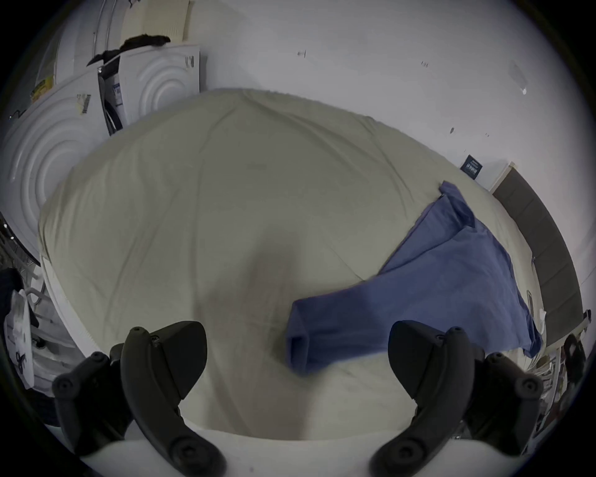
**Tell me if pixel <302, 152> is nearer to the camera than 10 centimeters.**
Nope.

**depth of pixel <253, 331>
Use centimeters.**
13 centimeters.

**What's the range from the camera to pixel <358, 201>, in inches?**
10 inches.

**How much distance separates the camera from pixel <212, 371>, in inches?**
4 inches.

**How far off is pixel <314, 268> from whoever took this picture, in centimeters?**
17 centimeters.

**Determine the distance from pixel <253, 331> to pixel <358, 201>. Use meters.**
0.22 meters.

